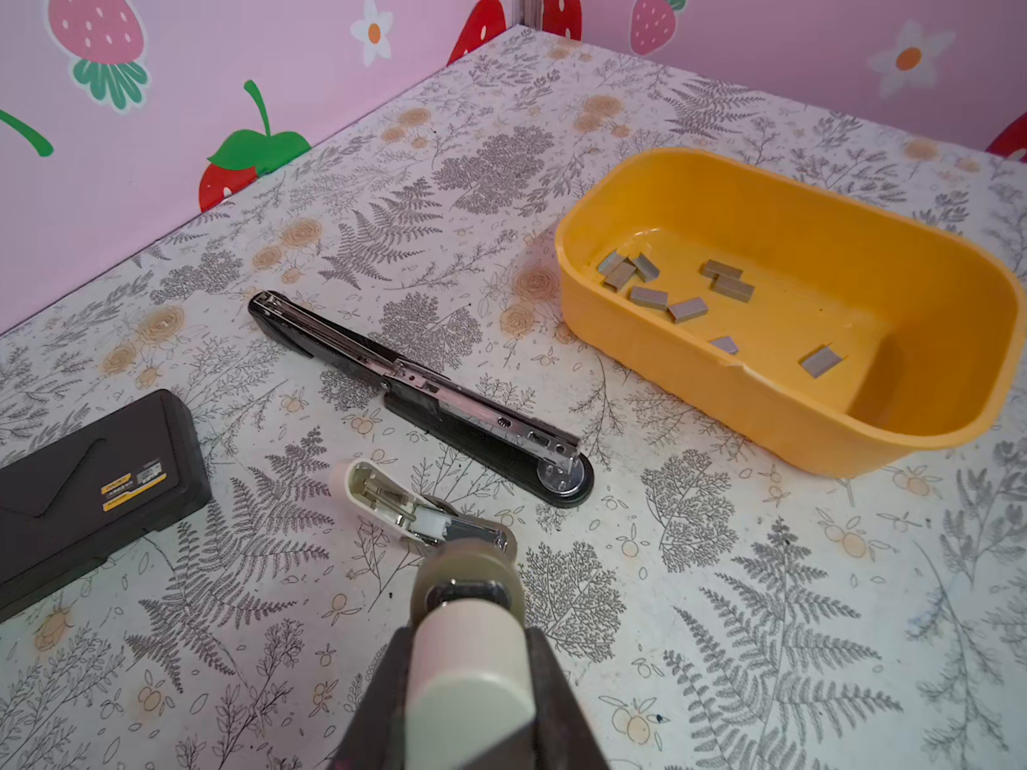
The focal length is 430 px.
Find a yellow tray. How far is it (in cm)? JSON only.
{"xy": [805, 427], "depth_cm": 22.7}
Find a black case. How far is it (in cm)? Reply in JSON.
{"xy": [25, 507], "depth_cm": 27.0}
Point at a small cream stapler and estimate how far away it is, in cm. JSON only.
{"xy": [398, 509], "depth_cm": 23.4}
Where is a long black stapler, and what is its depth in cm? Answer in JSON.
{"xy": [425, 393], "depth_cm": 28.1}
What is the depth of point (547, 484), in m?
0.265
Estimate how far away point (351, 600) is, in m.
0.250
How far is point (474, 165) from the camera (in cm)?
45.9
